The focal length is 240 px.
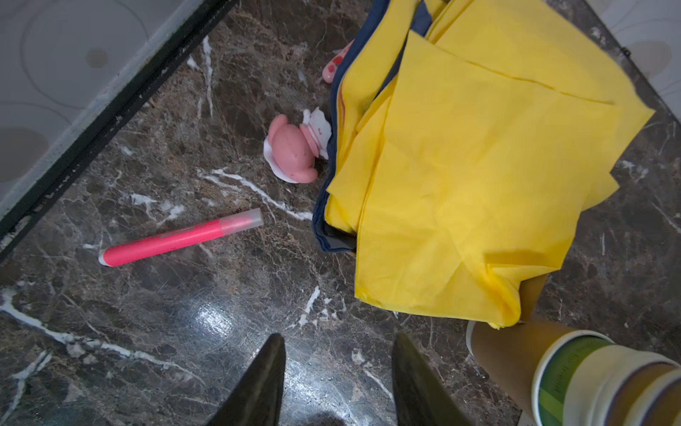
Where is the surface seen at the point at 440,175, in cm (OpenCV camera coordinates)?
(8.7, -3.0, 20.2)

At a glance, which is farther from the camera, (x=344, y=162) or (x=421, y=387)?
(x=344, y=162)

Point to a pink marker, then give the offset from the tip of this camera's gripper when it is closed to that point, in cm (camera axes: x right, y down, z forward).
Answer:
[180, 238], offset (-13.6, -3.0, 11.1)

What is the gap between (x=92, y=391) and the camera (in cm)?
20.7

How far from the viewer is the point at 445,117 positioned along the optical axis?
0.646ft

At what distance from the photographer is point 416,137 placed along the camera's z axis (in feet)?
0.64

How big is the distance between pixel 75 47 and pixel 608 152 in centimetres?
46.6

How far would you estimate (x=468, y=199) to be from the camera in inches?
8.29

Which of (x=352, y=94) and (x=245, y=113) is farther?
(x=245, y=113)

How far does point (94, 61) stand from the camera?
0.717 feet

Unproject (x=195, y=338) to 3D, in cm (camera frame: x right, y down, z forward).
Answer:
(-13.1, 10.8, 22.0)

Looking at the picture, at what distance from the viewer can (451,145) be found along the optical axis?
0.657 ft

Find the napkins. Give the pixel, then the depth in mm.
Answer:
(479, 165), 205 mm

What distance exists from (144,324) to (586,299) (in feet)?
1.59

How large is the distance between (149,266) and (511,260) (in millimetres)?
327

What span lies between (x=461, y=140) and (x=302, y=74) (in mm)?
159

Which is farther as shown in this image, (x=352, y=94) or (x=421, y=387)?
(x=352, y=94)

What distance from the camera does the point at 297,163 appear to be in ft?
0.67

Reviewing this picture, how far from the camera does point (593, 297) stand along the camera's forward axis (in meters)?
0.29
